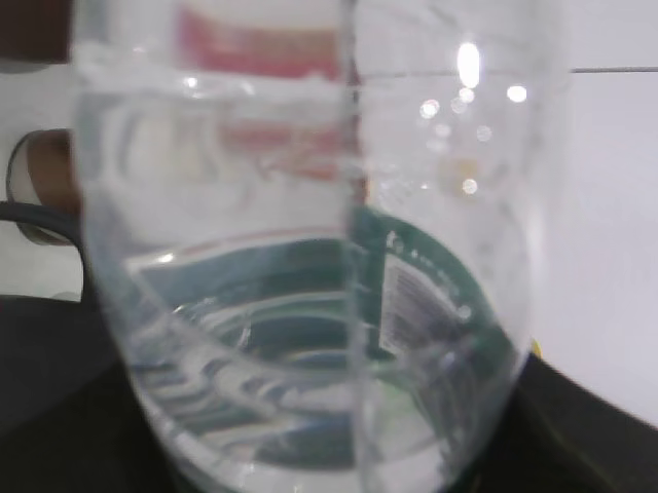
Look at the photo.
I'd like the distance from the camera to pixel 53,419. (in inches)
approximately 2.8 inches
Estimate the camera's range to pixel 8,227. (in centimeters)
approximately 26.9 centimeters
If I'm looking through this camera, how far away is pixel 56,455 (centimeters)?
approximately 6.2 centimeters
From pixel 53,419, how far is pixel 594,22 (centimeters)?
approximately 52.7 centimeters
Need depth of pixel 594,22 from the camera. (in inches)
approximately 18.3 inches
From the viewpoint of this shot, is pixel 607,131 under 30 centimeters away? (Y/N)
N
